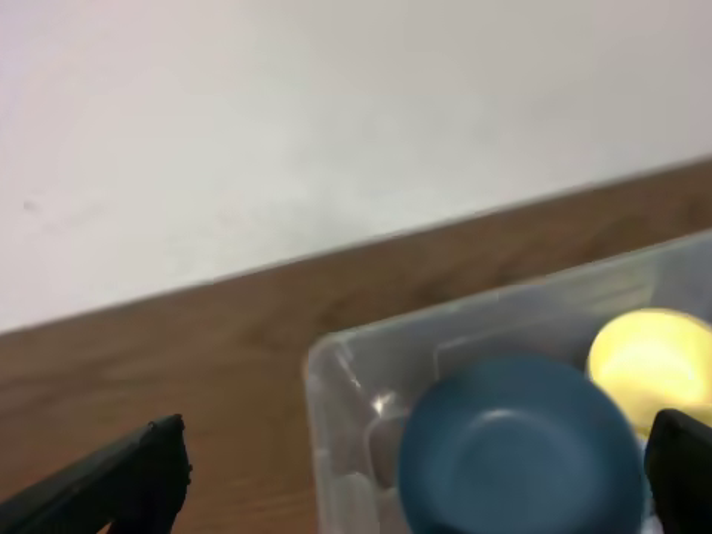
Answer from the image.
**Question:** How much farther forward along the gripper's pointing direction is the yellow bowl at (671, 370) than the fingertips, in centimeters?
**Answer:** Approximately 25.3 centimeters

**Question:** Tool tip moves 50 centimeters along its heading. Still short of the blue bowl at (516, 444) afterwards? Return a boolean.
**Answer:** False

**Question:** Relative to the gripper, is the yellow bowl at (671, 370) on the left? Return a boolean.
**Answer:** False

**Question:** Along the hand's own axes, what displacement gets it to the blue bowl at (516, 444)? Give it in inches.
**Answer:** Right by 3.5 inches, down by 8.8 inches, forward by 8.4 inches

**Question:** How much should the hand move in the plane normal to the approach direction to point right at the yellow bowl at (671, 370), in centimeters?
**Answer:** Right by 22.2 centimeters, down by 18.2 centimeters

